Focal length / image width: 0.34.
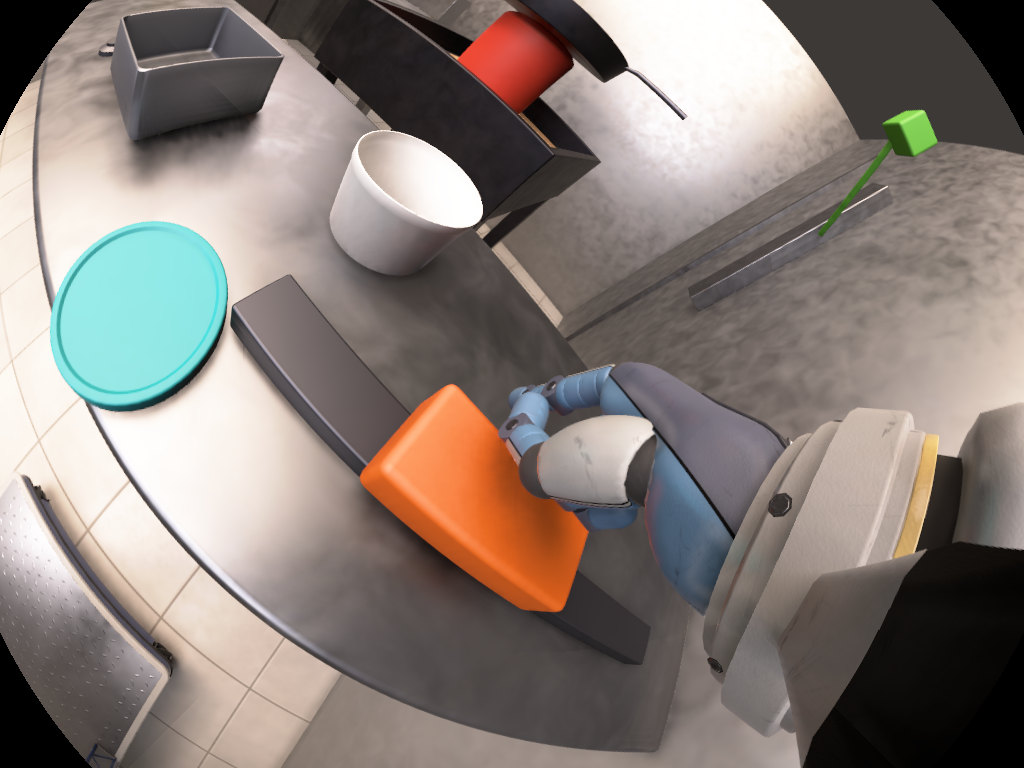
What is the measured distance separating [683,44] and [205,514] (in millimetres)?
2400

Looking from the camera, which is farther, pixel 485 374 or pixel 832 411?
pixel 832 411

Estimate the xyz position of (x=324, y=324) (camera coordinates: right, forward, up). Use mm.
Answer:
(-96, 157, 31)

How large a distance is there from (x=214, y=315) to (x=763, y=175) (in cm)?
229.3

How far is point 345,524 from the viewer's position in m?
0.143

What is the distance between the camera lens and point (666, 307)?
3.988 ft

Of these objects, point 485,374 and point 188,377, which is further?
point 485,374

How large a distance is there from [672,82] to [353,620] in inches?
90.71

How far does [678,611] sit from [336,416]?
0.424 metres

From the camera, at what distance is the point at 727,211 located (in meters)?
1.548

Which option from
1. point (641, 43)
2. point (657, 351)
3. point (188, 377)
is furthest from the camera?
point (641, 43)

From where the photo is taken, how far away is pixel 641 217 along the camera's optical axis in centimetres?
179.0

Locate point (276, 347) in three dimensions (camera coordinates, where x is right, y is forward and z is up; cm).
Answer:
(-11.0, 13.4, 1.7)

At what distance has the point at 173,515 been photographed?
0.085 metres

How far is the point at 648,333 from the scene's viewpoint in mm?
1155

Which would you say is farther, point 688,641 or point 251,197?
point 688,641

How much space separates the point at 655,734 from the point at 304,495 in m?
0.418

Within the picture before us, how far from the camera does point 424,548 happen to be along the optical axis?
16.6 centimetres

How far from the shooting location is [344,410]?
149 mm

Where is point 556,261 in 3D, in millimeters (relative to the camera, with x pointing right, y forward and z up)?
(295, 2168, 813)

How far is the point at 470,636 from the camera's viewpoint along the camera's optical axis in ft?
0.516

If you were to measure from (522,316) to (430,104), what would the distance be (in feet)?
2.200

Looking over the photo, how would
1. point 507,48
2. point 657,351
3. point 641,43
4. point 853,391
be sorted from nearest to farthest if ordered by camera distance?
point 853,391
point 507,48
point 657,351
point 641,43
